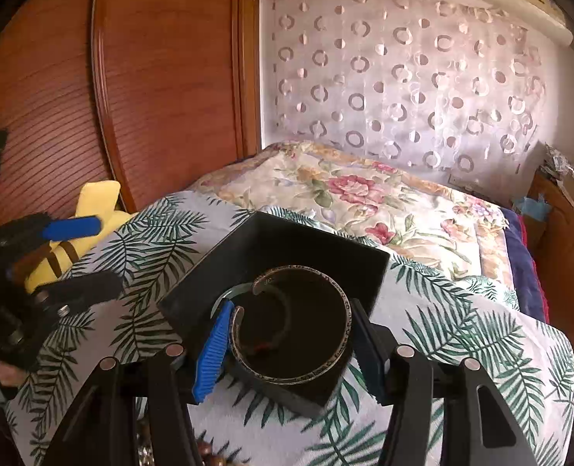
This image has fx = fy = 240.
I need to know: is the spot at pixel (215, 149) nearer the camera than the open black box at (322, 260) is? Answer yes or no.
no
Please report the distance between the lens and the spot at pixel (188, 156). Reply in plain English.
The depth is 977 mm.
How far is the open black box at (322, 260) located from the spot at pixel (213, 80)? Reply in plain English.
1097 mm or so.
